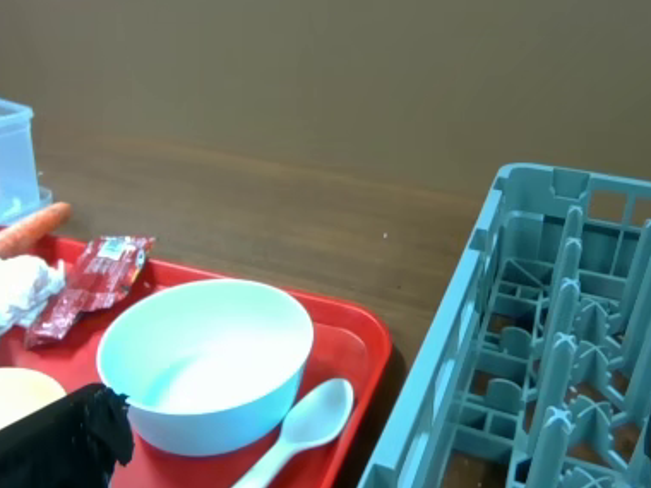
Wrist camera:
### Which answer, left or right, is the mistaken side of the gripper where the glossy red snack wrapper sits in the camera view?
right

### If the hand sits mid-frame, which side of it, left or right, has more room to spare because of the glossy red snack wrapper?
right

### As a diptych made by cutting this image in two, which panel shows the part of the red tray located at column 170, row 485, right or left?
left

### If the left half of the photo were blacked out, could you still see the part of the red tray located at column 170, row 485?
no

